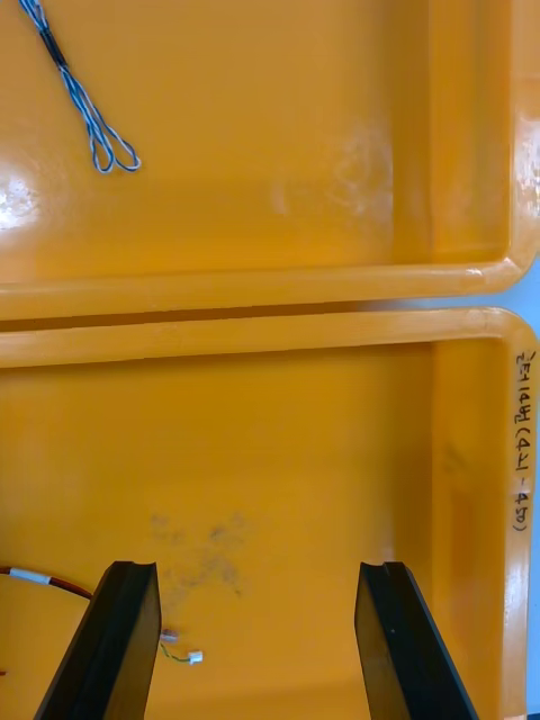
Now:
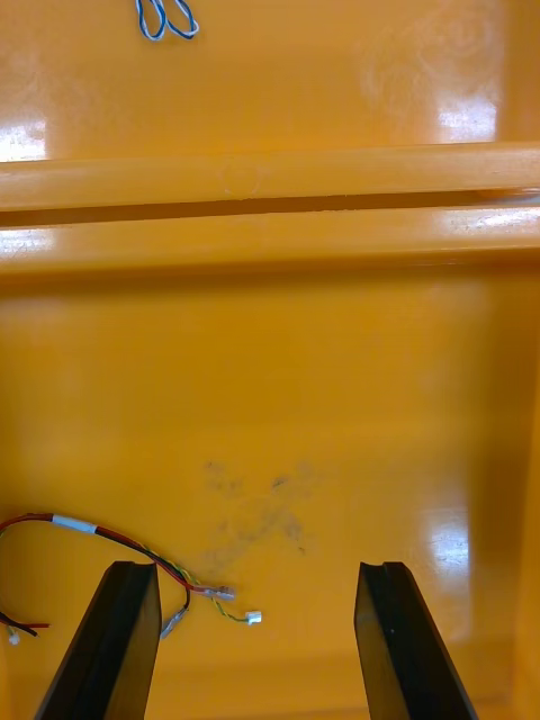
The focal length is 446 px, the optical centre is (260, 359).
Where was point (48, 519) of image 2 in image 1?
[6, 572]
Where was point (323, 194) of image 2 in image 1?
[228, 307]
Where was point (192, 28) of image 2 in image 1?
[135, 163]
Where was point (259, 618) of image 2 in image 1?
[200, 657]
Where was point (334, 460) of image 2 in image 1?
[262, 511]
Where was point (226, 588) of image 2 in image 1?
[170, 631]
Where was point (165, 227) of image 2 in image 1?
[106, 334]
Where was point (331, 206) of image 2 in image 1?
[234, 316]
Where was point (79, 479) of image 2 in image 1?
[36, 535]
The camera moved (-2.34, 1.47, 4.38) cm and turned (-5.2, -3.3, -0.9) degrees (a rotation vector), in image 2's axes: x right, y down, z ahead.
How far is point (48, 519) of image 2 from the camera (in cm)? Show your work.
Match in image 1: (6, 572)
Lens distortion: small
Corrected for the turn = (6, 572) rotated by (5.2, 3.3, 0.9) degrees = (45, 515)
Parallax in y = 515 − 519 = -4 px, too small to triangulate
Estimated depth ≈ 23.5 cm
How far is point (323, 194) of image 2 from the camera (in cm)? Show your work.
Match in image 1: (228, 307)
Lens distortion: small
Corrected for the turn = (228, 307) rotated by (5.2, 3.3, 0.9) degrees = (255, 265)
Parallax in y = 265 − 194 = 71 px
Pixels from centre = 265 − 359 = -94 px
Depth = (focal length × move down − pixels from centre × move ahead) ÷ parallax = (446 × 1.47 − (-94) × 4.38) ÷ 71 = (655.62 − (-411.72)) ÷ 71 = 1067.34 ÷ 71 = 15.0 cm
